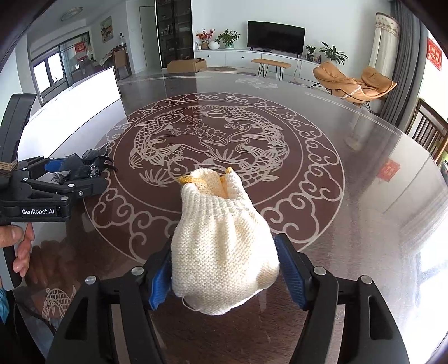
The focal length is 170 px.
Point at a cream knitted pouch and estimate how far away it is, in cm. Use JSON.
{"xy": [221, 252], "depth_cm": 8.2}
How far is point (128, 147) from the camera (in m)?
0.211
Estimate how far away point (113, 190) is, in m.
0.162
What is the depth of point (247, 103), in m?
0.288
